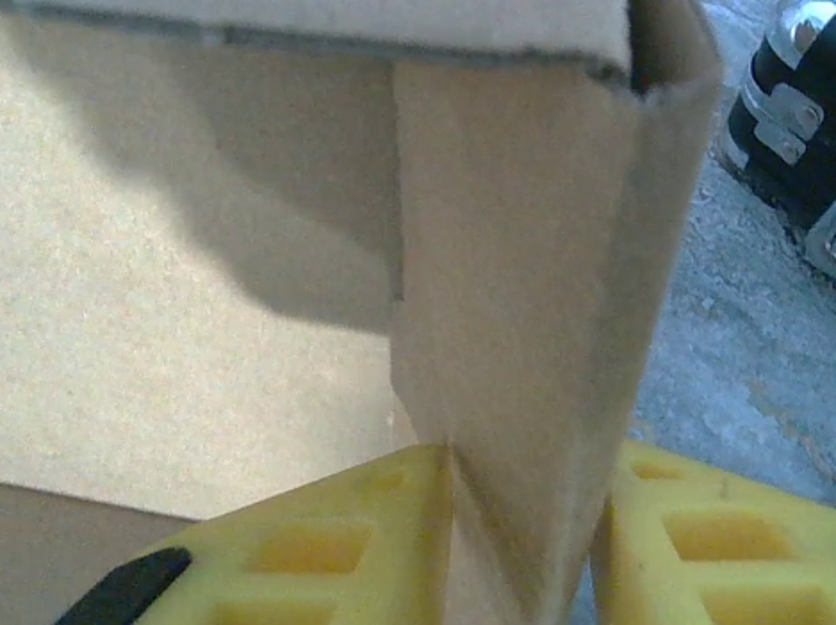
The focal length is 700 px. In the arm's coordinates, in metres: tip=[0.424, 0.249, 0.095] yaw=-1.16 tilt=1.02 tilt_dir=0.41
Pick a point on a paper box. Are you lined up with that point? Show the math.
Paper box: at (189, 264)
Going straight down, the gripper lands at: (520, 474)
Offset right in the image: about -0.051 m
Offset up in the image: about 0.031 m
Image right, in the arm's axes = (cos(yaw), sin(yaw)) = (cos(-1.16), sin(-1.16)) = (0.399, -0.917)
Image up, in the arm's axes = (-sin(yaw), cos(yaw)) = (0.917, 0.399)
Move = offset right * image right + offset up * image up = -0.051 * (0.399, -0.917) + 0.031 * (0.917, 0.399) = (0.008, 0.059) m
Goal = tip + move = (0.424, 0.249) + (0.008, 0.059) = (0.432, 0.308) m
Distance to move = sqrt(0.008^2 + 0.059^2) = 0.060 m
Lined up (within 0.02 m)? 0.060 >= 0.02, so no
